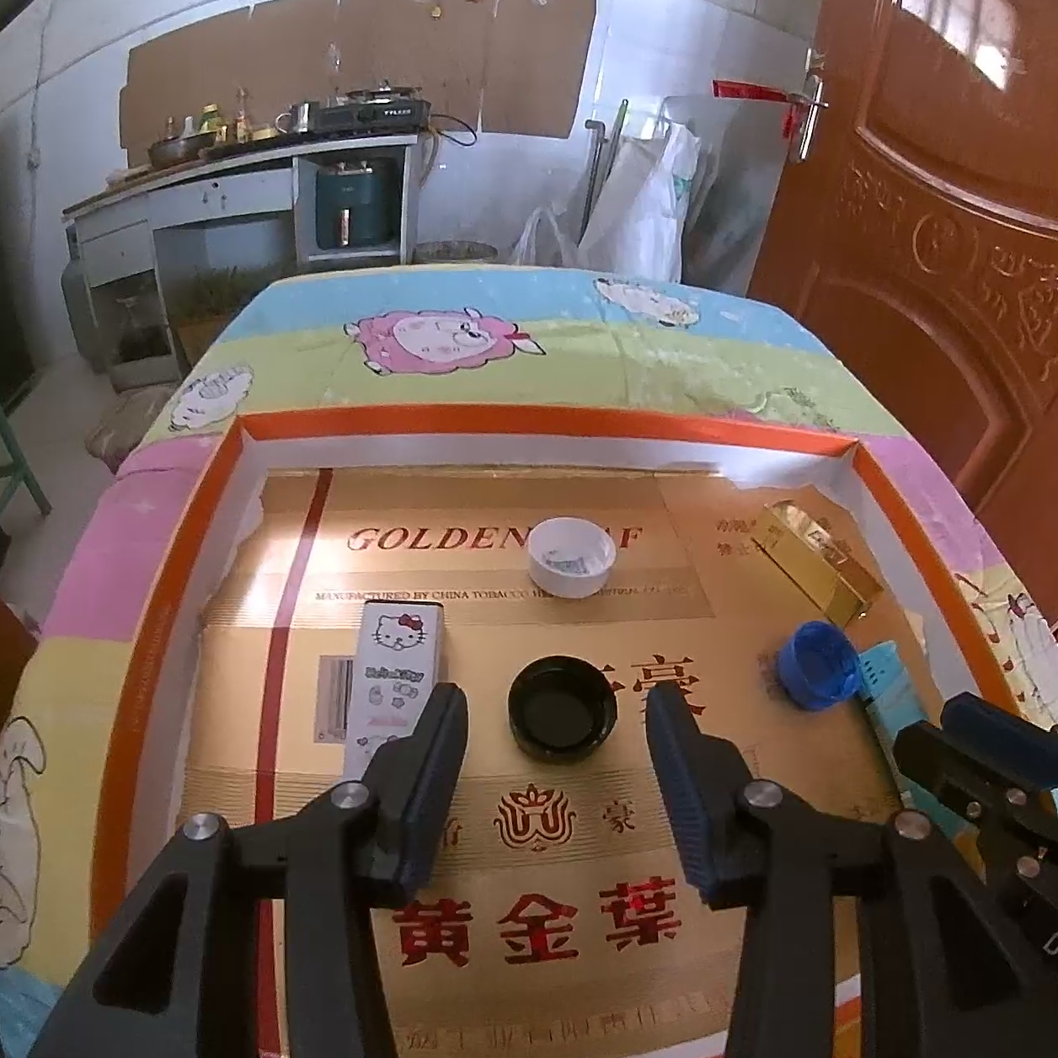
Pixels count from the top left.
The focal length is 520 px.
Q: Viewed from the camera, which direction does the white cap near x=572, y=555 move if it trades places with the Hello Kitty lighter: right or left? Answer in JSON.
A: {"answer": "left"}
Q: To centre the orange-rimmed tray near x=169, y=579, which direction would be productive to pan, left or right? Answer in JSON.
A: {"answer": "left"}
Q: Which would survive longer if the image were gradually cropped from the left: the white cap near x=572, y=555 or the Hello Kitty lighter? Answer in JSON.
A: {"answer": "the white cap"}
